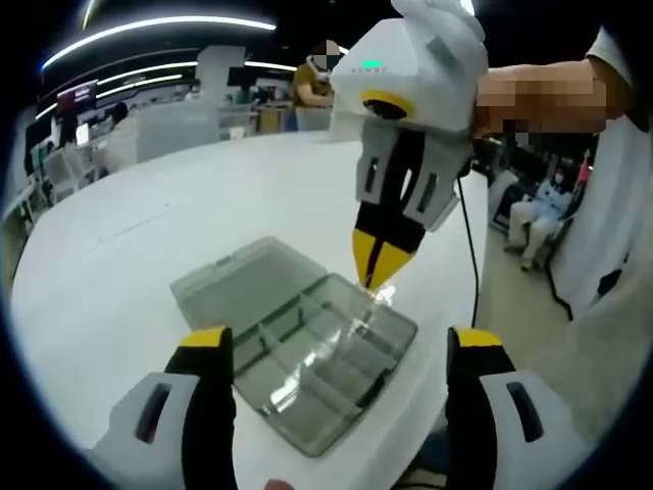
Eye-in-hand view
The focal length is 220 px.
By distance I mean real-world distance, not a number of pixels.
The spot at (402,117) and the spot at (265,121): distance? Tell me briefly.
About 437.5 cm, straight-line.
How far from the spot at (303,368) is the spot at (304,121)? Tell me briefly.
Just about 152.6 cm.
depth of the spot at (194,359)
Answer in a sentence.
I'd estimate 6.7 cm.
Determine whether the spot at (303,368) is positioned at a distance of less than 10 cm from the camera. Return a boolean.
false
